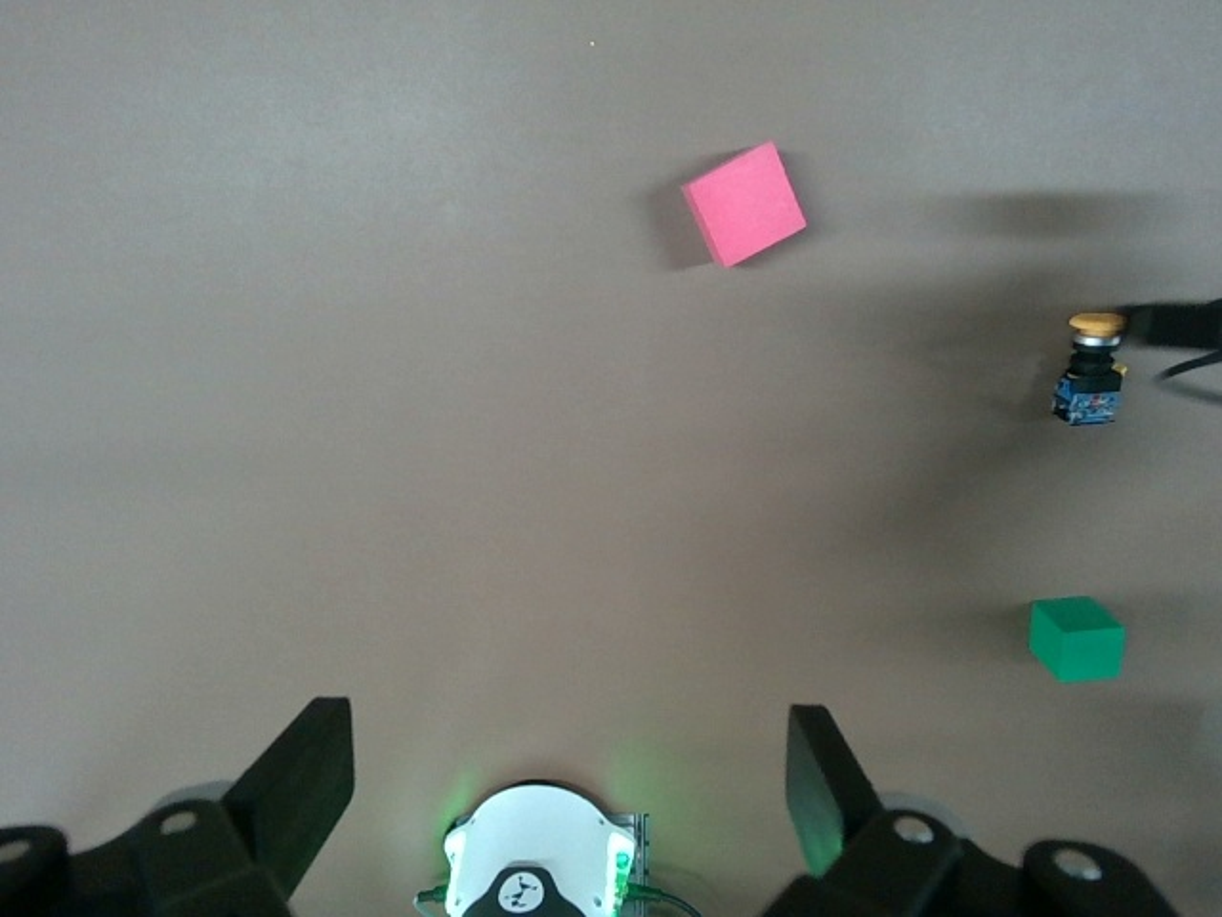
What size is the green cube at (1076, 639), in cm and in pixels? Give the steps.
Physical size ≈ 7.1 cm
Edges: (1076, 597), (1076, 681)
Size in pixels = 681 − 597 = 84 px
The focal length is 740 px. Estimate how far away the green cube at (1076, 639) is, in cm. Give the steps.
Depth = focal length × physical size / size in pixels = 740 × 7.1 / 84 = 62.5 cm
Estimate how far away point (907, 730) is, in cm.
69.2
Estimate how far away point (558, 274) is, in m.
0.56
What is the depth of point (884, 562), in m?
0.63
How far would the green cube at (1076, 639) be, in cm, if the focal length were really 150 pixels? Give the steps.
Depth = focal length × physical size / size in pixels = 150 × 7.1 / 84 = 12.7 cm
